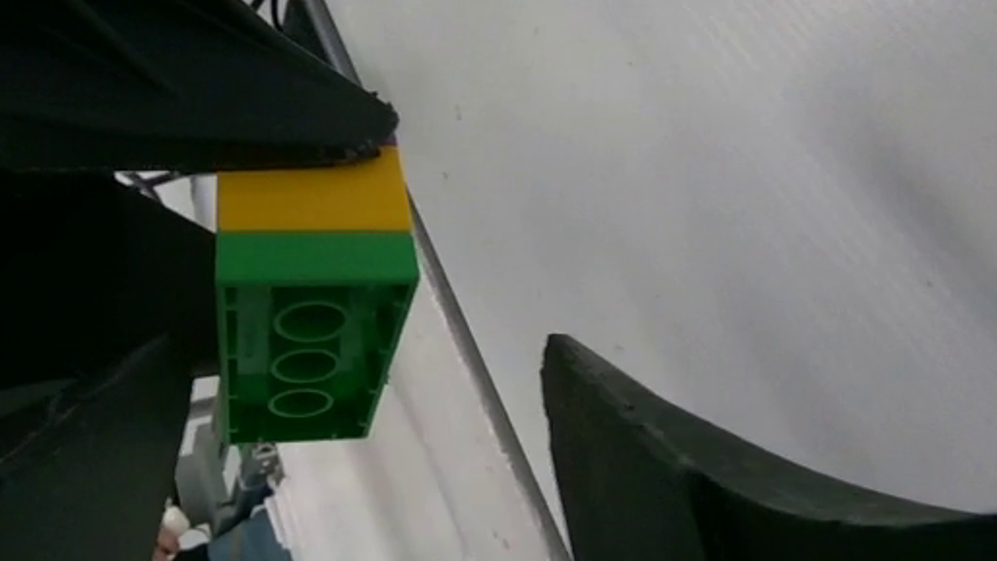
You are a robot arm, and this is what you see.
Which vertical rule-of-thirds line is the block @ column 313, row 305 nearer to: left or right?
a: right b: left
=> b: left
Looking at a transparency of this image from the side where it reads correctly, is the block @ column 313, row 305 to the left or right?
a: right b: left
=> b: left
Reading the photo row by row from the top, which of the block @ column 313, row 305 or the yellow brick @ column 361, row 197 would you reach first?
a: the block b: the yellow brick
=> b: the yellow brick
